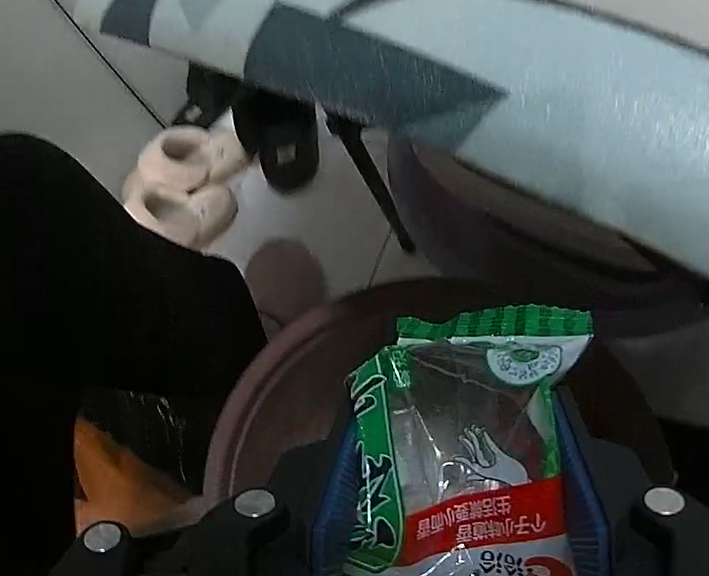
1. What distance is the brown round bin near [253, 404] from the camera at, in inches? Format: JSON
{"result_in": 12.0}
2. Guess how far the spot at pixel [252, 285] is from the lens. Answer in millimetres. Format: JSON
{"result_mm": 764}
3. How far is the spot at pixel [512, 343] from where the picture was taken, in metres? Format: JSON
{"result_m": 0.119}
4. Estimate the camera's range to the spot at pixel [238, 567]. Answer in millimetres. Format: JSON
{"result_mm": 67}
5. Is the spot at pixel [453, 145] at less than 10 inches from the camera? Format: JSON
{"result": true}
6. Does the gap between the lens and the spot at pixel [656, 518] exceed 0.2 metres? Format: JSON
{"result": false}
